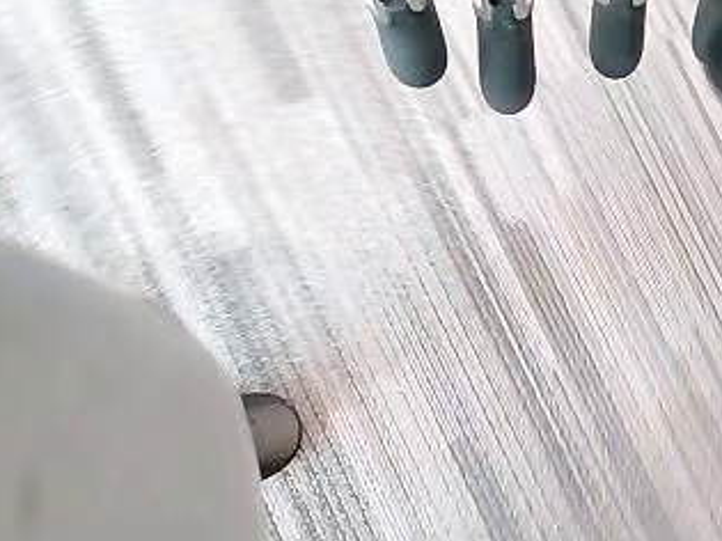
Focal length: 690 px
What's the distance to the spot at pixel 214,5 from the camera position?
58.7 cm

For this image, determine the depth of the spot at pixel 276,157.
58.8 cm

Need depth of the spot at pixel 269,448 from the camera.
55.5 cm

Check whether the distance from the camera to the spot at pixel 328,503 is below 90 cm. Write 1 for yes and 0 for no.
1

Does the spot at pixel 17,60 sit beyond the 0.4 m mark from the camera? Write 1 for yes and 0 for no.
1

